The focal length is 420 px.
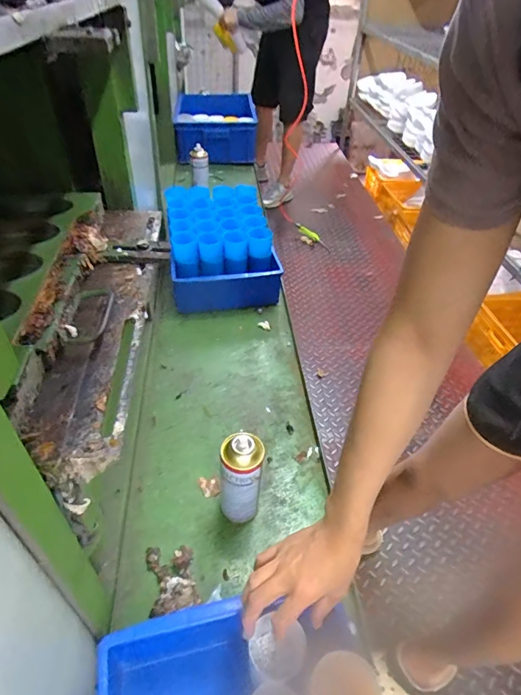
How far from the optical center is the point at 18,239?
605 millimetres

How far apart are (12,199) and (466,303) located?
25.79 inches

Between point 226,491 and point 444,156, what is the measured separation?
1.696 ft

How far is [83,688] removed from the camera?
1.532 ft

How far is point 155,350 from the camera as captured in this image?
3.081 feet

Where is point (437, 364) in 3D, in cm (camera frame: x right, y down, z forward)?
(16.0, 1.5, 38.1)

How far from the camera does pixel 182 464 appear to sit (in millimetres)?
737

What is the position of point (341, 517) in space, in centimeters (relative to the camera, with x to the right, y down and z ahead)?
(8.3, 17.4, 42.9)

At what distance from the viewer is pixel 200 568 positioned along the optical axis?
61.4cm

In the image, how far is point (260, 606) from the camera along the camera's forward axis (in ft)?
1.453

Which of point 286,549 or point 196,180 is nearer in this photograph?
point 286,549

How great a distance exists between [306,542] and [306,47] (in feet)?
6.445

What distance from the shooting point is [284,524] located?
671mm

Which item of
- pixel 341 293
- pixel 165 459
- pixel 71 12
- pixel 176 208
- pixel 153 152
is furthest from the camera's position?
pixel 341 293

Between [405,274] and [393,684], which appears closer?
[405,274]

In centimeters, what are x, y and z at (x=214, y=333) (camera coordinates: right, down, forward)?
(-10.9, -3.4, 100.2)

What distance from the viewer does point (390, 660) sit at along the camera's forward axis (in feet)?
2.694

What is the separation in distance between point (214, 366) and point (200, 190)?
543mm

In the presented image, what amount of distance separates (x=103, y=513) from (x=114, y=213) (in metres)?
0.505

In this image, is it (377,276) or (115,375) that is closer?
(115,375)

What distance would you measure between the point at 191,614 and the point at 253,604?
3.37 inches

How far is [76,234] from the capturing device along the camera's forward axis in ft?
2.023

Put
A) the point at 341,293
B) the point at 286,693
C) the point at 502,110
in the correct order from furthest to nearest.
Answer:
1. the point at 341,293
2. the point at 286,693
3. the point at 502,110
